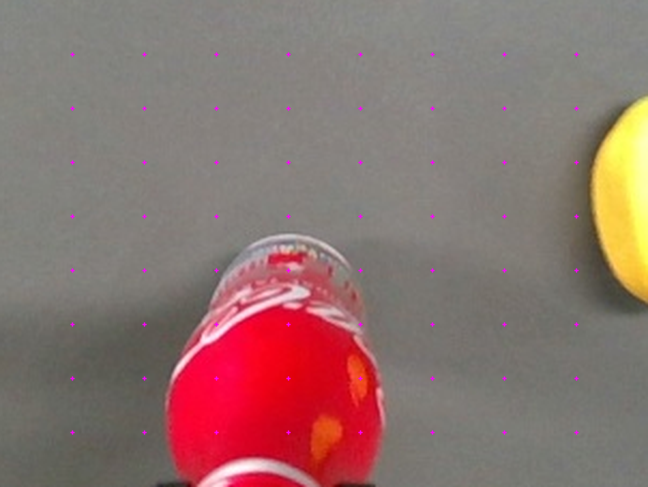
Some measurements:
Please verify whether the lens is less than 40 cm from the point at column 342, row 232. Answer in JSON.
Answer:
{"answer": true}
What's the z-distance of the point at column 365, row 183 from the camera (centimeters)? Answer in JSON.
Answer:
{"answer_cm": 34.4}
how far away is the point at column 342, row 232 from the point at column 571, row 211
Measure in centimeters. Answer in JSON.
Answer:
{"answer_cm": 9.7}
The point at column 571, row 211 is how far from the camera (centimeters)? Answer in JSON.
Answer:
{"answer_cm": 35.0}
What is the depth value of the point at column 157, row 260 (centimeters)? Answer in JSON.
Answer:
{"answer_cm": 34.5}
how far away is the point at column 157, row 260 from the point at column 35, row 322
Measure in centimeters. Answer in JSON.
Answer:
{"answer_cm": 5.9}
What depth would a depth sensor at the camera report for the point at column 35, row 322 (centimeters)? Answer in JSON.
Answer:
{"answer_cm": 34.7}
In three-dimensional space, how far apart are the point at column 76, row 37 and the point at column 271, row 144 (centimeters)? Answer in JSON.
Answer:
{"answer_cm": 8.8}
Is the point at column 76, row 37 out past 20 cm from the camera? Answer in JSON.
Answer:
{"answer": true}
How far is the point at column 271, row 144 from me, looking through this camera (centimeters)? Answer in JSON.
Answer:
{"answer_cm": 33.8}
